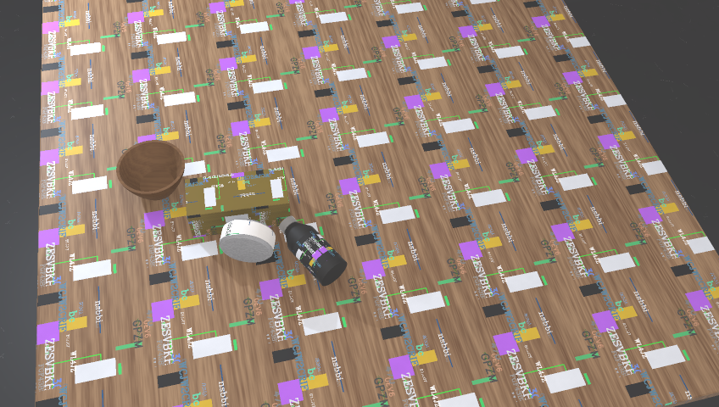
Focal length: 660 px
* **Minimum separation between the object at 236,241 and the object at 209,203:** 0.7 inches
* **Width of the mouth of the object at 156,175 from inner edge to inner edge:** 4.0 inches
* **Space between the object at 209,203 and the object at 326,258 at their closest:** 0.2 inches
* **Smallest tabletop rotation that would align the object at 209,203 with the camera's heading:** 75 deg
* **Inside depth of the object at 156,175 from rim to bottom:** 2.0 inches
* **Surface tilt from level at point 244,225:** 2 deg
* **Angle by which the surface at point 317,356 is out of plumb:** 90 deg
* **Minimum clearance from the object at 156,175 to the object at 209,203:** 0.6 inches
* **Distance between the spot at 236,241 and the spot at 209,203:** 3.4 inches
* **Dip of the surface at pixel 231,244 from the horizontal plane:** 90 deg
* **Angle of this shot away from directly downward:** 33 deg
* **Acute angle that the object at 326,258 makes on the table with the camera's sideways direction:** 48 deg
